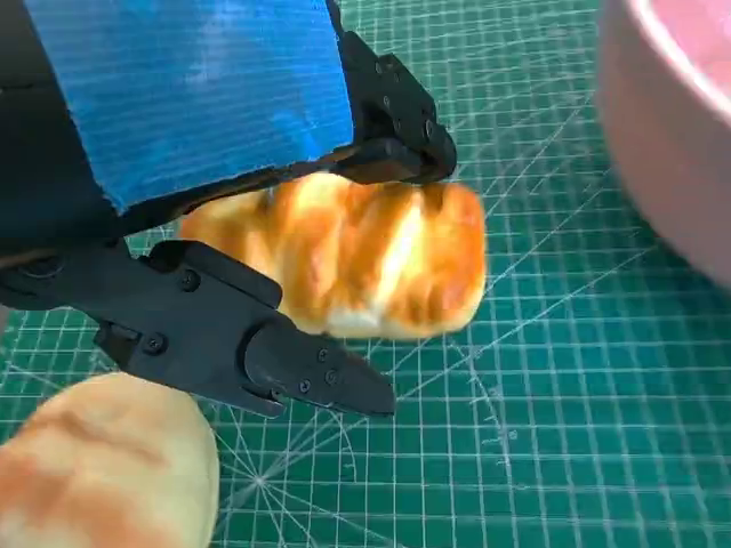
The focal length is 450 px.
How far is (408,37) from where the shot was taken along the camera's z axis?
252 millimetres

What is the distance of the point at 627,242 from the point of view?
0.18m

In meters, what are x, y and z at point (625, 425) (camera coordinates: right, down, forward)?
(0.092, 0.052, 0.156)

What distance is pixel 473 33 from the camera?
0.811 feet

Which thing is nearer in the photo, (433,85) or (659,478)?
(659,478)

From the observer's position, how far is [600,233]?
188mm

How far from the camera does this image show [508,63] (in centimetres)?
23.4

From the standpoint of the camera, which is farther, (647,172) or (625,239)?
(625,239)

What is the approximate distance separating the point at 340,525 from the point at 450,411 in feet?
0.18

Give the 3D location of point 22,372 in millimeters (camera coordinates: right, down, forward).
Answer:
(-147, 41, 191)

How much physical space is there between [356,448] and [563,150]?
0.16 metres

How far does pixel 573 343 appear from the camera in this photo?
0.558ft

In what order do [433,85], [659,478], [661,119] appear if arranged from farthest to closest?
1. [433,85]
2. [659,478]
3. [661,119]

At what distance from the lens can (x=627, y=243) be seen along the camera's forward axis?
0.18 m

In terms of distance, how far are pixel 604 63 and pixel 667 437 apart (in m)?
0.12

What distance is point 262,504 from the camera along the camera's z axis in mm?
158

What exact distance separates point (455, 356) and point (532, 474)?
0.157 feet
